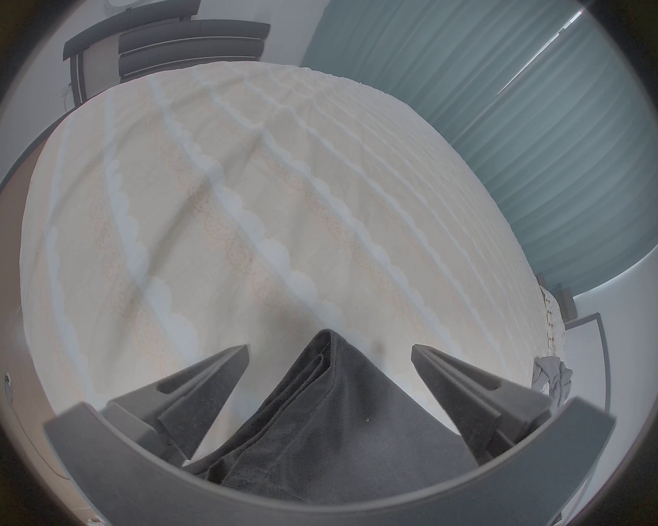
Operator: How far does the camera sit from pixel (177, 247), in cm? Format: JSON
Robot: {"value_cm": 9.3}
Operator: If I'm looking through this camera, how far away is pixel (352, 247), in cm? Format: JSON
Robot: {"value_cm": 15.1}
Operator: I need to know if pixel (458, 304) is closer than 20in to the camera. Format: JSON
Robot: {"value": true}
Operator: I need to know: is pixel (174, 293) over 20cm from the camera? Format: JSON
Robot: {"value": false}
